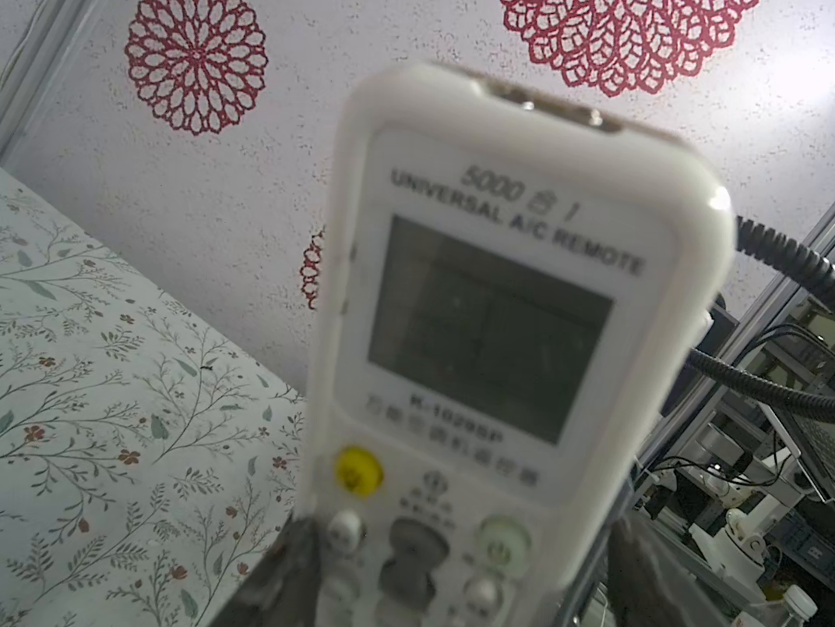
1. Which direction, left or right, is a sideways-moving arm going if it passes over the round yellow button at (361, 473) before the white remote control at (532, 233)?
right
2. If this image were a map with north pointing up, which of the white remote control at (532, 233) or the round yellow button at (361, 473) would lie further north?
the white remote control
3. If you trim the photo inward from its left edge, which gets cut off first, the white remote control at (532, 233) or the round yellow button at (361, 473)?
the round yellow button
